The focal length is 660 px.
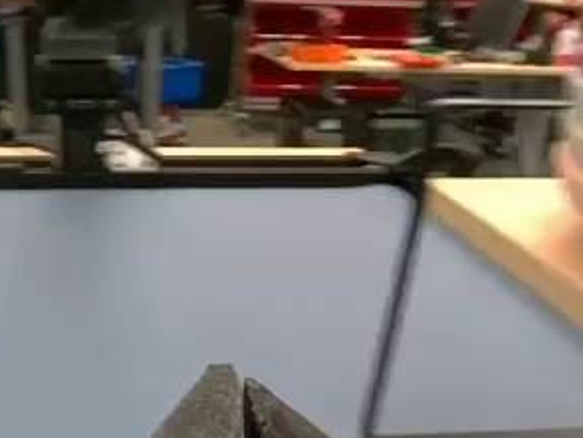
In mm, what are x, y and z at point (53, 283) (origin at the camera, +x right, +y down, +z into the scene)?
(-183, 49, 481)

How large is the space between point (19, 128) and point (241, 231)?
249.4 cm

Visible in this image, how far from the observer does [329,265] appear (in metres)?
0.565

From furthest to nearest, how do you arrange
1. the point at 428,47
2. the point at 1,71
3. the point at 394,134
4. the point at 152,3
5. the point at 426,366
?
the point at 428,47 > the point at 394,134 > the point at 1,71 > the point at 426,366 > the point at 152,3

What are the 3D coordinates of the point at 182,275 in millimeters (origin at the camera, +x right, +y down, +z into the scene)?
(-88, 45, 518)

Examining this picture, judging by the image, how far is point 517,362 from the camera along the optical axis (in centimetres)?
45.0

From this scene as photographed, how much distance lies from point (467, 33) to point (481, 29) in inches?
2.72

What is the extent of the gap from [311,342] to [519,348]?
139 mm

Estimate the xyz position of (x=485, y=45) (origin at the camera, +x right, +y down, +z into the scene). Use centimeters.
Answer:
(97.7, -89.3, 375.7)

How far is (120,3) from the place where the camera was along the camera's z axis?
0.371 metres

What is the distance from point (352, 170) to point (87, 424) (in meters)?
0.518

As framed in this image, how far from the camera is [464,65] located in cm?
329.0

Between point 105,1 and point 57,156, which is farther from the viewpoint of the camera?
point 57,156

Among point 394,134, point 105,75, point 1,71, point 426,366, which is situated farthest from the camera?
point 394,134

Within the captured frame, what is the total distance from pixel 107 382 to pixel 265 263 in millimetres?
214

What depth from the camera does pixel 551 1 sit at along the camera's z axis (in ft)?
12.359

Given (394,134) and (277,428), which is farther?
(394,134)

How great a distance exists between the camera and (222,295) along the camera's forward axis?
19.48 inches

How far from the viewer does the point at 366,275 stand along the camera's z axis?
1.820 feet

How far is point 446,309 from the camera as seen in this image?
0.510 metres

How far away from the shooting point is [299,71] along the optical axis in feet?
10.197

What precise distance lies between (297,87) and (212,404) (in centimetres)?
352.0

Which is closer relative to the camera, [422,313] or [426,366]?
[426,366]
